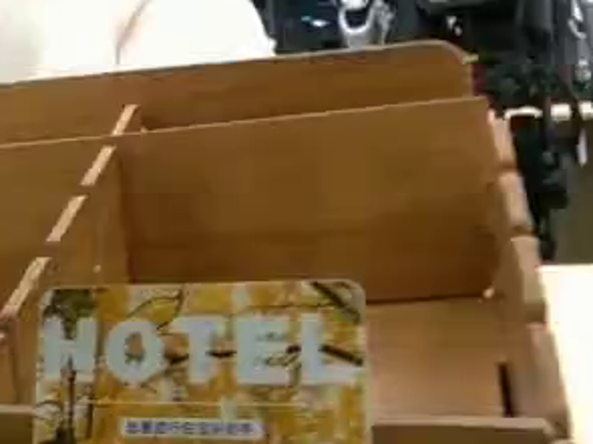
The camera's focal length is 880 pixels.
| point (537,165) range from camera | 6.4 feet |
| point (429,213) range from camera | 0.8 feet |
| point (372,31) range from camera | 6.5 feet |
